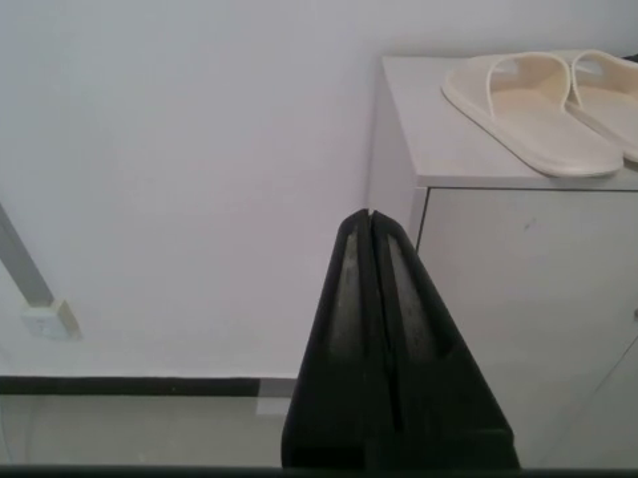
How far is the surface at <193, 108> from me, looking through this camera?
18.9 inches
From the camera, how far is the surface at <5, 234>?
22.6 inches
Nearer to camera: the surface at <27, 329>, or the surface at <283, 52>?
The surface at <283, 52>
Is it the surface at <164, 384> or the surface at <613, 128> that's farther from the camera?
The surface at <164, 384>
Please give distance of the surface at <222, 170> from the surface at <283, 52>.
6.2 inches
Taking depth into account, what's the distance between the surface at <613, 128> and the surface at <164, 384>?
30.2 inches
